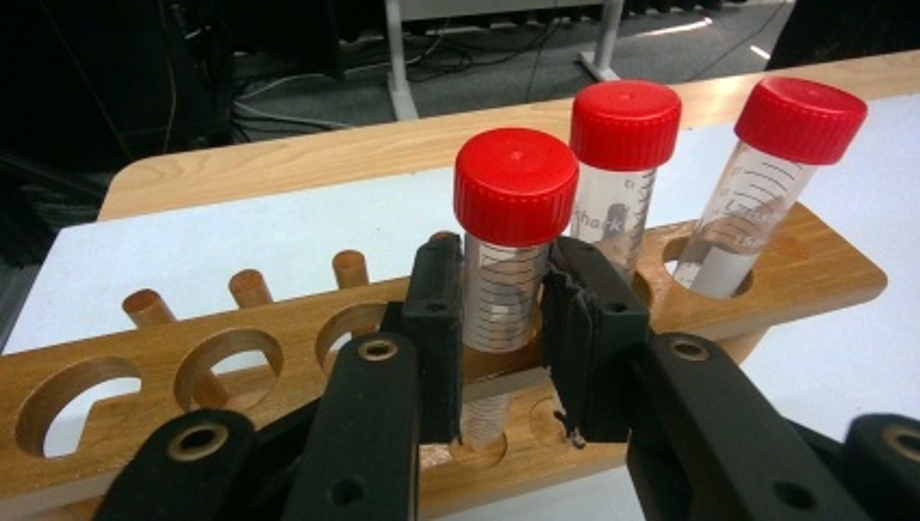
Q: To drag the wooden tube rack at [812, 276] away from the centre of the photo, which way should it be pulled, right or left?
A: right
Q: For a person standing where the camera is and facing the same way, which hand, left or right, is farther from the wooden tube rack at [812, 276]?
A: left
